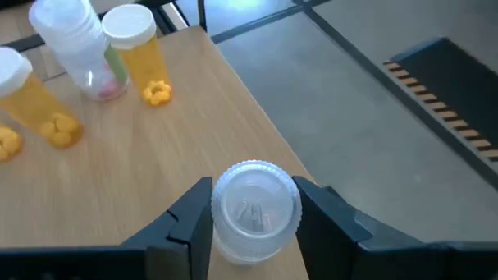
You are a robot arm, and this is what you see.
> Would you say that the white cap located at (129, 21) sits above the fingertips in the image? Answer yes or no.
Yes
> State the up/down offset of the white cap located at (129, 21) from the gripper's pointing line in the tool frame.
Up by 6.9 centimetres
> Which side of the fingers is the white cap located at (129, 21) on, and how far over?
Left by 6.4 centimetres
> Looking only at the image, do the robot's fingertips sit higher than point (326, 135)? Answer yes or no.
No
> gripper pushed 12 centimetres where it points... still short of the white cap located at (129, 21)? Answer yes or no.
No
